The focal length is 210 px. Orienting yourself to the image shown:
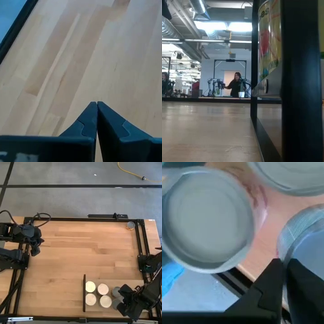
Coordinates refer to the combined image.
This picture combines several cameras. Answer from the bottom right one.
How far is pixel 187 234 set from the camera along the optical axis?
13.7 cm

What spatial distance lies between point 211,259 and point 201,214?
2.9 cm

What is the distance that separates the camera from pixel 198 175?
0.117 meters

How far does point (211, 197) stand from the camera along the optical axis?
122mm

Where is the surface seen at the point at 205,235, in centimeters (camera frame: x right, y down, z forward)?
(-2.3, -0.5, 13.3)

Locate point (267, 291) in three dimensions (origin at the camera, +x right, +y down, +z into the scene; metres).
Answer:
(0.008, 0.015, 0.067)

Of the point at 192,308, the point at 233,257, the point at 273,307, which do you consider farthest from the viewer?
the point at 192,308

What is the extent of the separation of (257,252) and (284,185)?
0.091 meters

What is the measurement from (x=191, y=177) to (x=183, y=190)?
0.034 feet

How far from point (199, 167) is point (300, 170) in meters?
0.055

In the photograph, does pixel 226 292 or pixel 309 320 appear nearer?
pixel 309 320

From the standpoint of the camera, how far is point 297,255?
11.1cm

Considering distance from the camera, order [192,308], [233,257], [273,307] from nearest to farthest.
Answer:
[273,307]
[233,257]
[192,308]

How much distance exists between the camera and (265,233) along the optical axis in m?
0.181

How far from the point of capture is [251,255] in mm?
192

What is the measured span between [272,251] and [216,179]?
0.092 metres

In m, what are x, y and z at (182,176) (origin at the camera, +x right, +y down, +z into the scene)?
(-0.034, -0.037, 0.119)

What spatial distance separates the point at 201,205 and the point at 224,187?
0.77 inches

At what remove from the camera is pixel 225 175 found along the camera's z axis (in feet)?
0.370

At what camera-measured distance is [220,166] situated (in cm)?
17.0

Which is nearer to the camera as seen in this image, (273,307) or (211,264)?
(273,307)

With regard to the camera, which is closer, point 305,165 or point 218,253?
point 305,165

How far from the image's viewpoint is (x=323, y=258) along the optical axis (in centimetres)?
11.1
